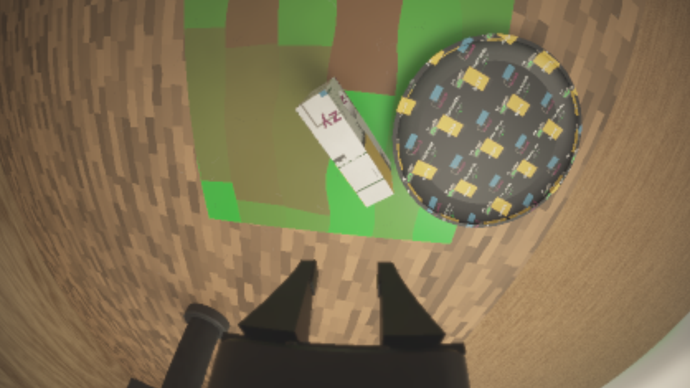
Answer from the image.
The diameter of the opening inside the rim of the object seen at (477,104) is 195 mm.
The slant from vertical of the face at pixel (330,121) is 89 degrees.
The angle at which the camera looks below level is 58 degrees.
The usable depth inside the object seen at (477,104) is 11 mm.
